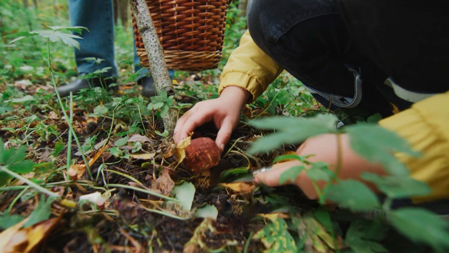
1 in wide hole, the mushroom cap pass or not
Return a boolean.
False
What depth would a depth sensor at the camera report for the mushroom cap? Reply in plain English.
From the viewpoint of this photo, the mushroom cap is 22 in away.
